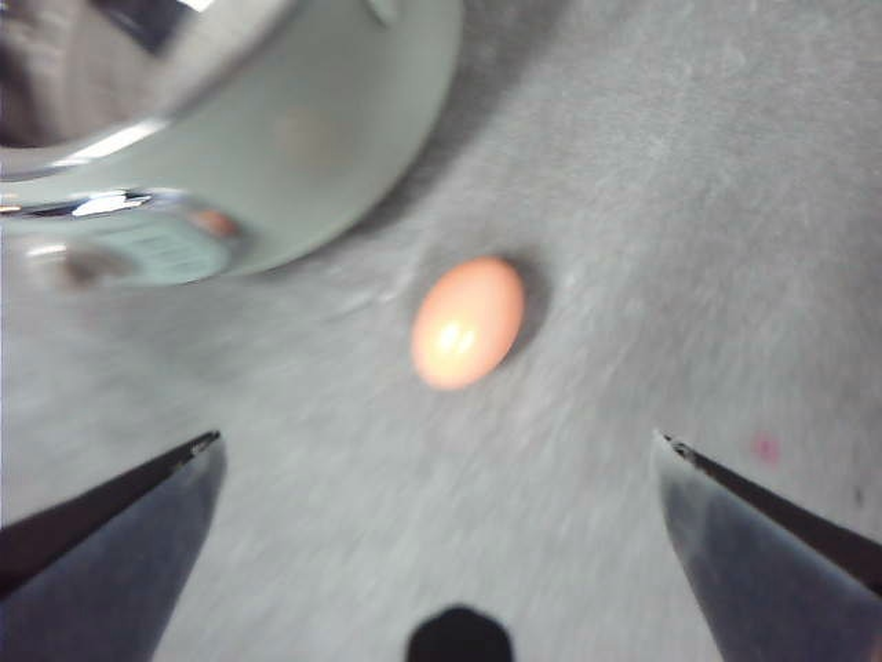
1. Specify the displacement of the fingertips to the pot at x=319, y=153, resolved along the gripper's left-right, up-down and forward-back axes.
About 51 millimetres left, 49 millimetres up and 134 millimetres forward.
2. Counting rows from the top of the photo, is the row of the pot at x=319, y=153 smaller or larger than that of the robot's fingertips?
The row number is smaller for the pot at x=319, y=153.
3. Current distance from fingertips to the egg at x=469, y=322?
130 millimetres away.
